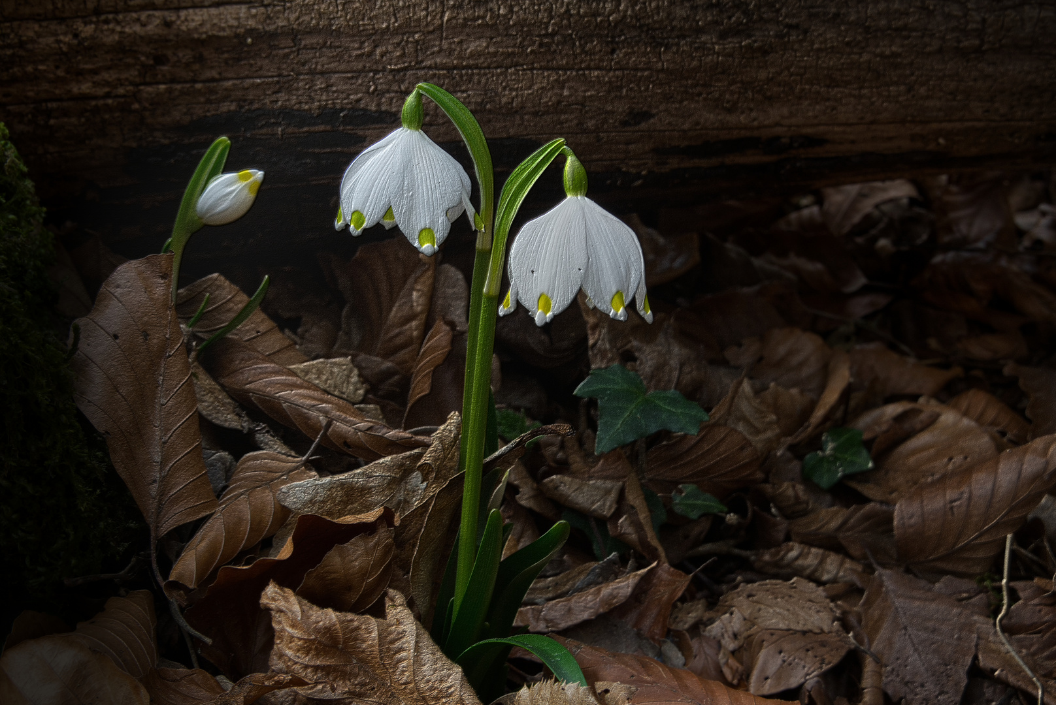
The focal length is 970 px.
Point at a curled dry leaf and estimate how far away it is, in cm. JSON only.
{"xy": [145, 393], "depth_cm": 18.3}
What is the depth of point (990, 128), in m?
0.26
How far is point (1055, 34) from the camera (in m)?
0.25
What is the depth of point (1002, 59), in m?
0.25
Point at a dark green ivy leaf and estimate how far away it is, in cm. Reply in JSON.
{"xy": [636, 407], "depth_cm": 21.5}
